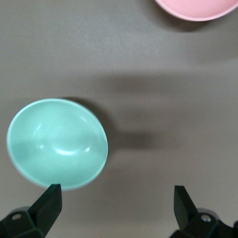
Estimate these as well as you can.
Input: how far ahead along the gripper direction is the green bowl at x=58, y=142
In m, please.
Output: 0.149
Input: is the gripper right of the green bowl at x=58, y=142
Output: Yes
